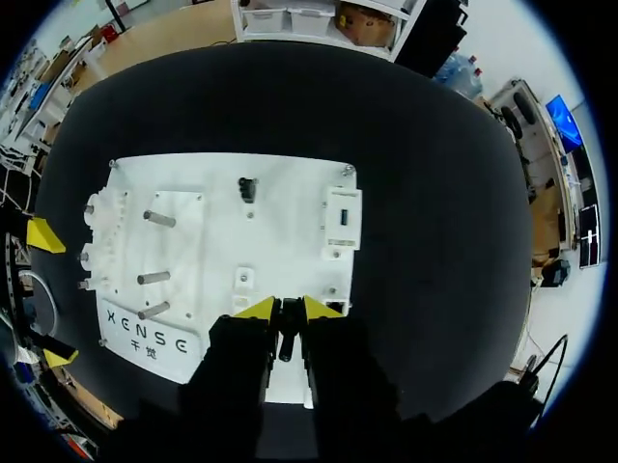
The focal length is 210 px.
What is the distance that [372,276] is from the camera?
6.99 inches

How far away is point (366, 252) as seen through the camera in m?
0.180

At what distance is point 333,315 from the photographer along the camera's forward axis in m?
0.084

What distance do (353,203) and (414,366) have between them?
0.204 meters

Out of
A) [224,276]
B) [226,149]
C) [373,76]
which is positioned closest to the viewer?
[224,276]

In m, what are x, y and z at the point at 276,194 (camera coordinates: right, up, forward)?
(-0.018, 0.027, 0.174)

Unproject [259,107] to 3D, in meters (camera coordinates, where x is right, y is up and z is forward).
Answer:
(-0.042, 0.129, 0.193)

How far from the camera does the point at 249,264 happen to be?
0.165 metres

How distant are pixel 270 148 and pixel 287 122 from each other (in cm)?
3.5

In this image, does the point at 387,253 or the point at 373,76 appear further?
the point at 373,76

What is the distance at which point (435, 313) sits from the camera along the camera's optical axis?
177 millimetres

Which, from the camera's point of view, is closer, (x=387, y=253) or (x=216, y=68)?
(x=387, y=253)

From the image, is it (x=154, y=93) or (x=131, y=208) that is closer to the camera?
(x=131, y=208)

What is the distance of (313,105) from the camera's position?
19.6cm

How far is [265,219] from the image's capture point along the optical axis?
0.170m

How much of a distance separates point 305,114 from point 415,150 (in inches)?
5.16

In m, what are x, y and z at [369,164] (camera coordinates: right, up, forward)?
(0.072, 0.062, 0.191)

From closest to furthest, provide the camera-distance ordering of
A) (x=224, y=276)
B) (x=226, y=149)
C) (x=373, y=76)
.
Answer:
(x=224, y=276)
(x=226, y=149)
(x=373, y=76)

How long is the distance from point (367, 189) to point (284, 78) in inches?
6.58

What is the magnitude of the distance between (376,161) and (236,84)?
0.189m

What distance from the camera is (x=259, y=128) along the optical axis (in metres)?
0.189

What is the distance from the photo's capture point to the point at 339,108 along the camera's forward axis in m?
0.197

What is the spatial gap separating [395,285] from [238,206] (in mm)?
165
